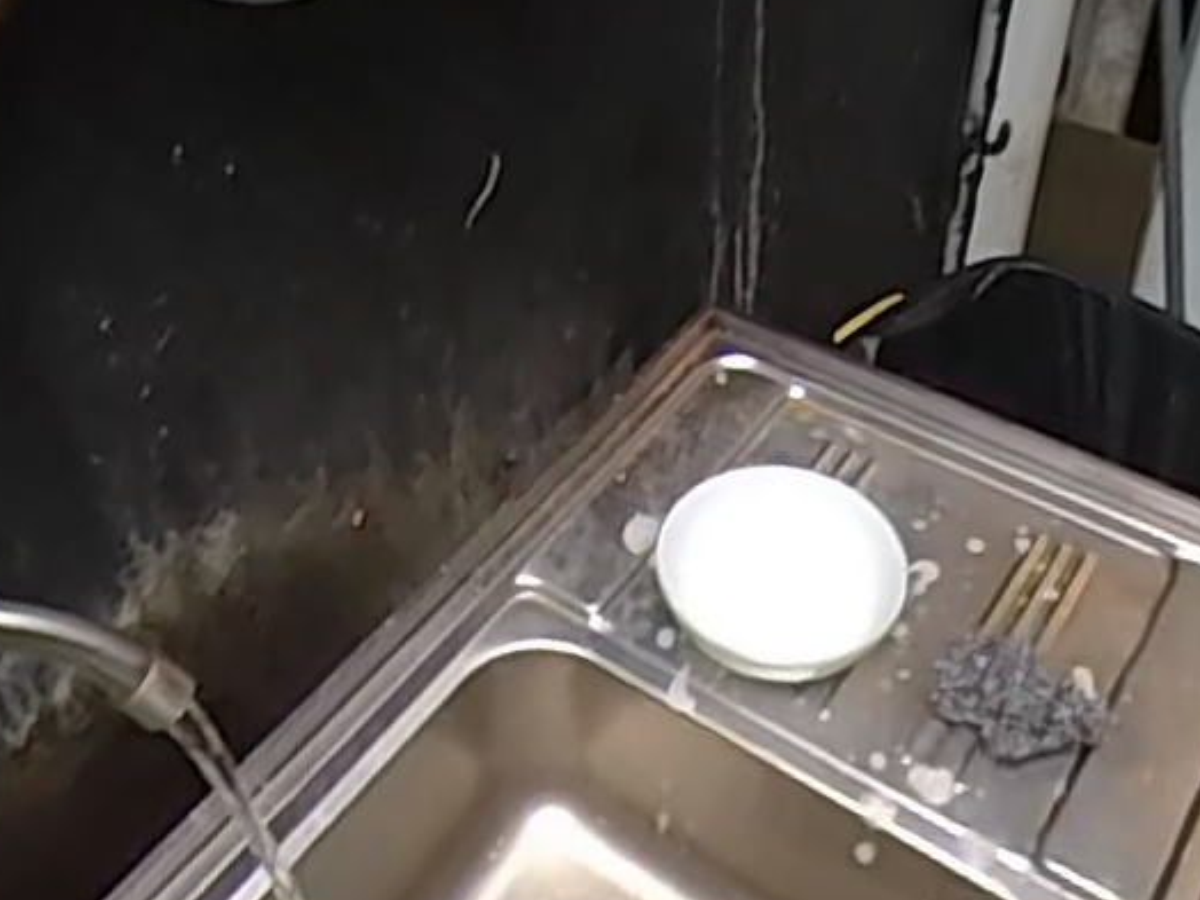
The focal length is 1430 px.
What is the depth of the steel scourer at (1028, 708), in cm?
81.1
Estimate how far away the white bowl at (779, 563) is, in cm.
85.9
